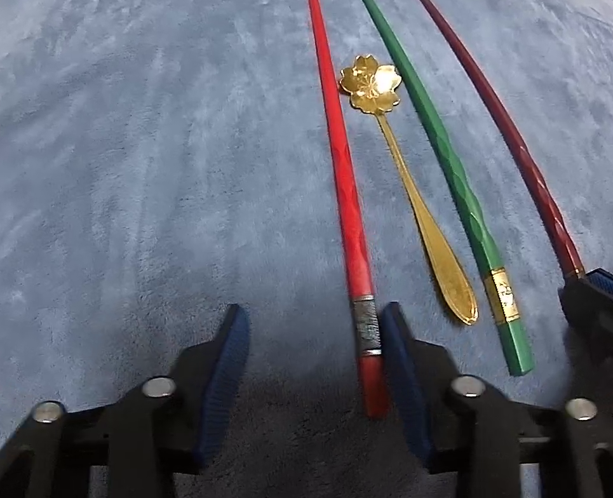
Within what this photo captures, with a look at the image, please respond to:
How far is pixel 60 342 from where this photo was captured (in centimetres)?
11.8

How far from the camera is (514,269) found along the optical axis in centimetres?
13.5

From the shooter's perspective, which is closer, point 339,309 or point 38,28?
point 339,309

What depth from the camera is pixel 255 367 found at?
4.75 inches

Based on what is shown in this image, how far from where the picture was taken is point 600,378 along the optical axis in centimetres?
11.9

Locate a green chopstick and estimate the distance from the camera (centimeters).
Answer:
(444, 160), 14.8 centimeters

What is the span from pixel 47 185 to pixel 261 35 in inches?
4.90

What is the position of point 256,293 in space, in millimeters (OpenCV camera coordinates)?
(-16, 15, 129)

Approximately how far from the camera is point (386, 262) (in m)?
0.14

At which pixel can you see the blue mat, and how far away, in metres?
(88, 178), 0.140 metres

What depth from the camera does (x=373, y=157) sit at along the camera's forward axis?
15.0 centimetres

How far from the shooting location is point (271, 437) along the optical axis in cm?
11.3

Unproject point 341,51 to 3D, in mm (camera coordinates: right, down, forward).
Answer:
(17, -95, 171)

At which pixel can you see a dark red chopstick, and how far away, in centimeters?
(500,115), 16.1 centimeters

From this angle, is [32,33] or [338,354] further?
[32,33]

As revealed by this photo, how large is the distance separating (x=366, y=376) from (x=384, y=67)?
0.13 meters

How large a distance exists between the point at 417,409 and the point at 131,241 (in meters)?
0.11

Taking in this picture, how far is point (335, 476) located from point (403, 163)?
0.386 feet

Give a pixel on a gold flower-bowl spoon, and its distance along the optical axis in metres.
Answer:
[411,192], 0.145 metres

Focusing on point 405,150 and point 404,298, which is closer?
point 404,298

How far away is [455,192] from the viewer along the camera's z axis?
0.14m
